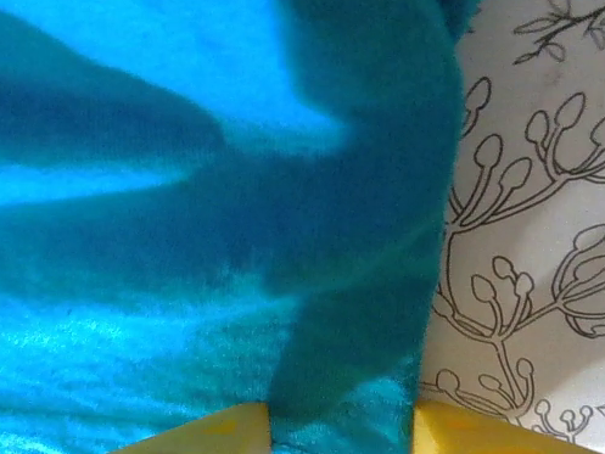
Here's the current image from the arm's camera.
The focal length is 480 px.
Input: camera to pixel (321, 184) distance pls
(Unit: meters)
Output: Around 0.07 meters
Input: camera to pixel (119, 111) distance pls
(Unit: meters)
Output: Around 0.07 meters
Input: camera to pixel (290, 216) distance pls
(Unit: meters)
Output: Around 0.07 meters
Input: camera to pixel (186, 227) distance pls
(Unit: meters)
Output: Around 0.07 meters
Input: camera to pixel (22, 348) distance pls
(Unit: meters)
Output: Around 0.09 meters
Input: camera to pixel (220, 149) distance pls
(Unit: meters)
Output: Around 0.07 meters
